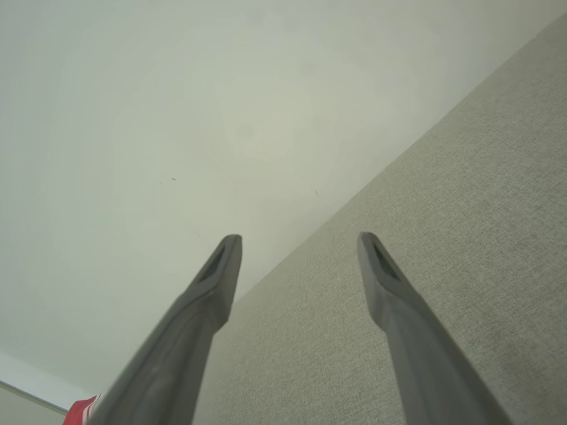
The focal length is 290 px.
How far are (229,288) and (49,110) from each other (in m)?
0.74

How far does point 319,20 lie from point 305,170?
0.871 ft

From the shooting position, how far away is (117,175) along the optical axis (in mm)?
679

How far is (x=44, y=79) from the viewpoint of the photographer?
1.999ft

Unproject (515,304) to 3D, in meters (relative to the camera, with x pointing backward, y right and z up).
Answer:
(-0.157, 0.141, -0.056)

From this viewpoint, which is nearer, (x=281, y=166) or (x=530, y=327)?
(x=530, y=327)

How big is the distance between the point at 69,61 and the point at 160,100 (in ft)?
0.60

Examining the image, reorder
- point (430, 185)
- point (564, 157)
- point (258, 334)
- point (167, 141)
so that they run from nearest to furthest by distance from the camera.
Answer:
point (564, 157), point (430, 185), point (258, 334), point (167, 141)

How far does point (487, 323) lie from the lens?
0.16 meters

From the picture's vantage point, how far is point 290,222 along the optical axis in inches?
26.65

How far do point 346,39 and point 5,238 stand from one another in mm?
954

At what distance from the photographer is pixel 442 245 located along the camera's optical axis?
231 millimetres

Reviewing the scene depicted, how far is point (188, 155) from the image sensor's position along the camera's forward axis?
639 millimetres

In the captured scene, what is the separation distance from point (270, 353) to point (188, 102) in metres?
0.49

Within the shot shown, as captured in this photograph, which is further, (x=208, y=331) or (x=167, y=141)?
(x=167, y=141)

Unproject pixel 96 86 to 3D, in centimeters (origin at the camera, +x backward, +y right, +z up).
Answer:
(-60.4, -36.2, 24.4)

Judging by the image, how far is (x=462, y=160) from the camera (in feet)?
0.94

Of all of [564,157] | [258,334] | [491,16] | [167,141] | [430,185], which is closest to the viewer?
[564,157]

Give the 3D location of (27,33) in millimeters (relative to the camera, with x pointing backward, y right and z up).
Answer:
(-577, -477, 333)

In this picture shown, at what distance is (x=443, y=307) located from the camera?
0.640 ft

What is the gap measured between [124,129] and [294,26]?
393 mm

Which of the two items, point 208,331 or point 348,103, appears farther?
point 348,103

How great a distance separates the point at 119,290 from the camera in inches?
32.35
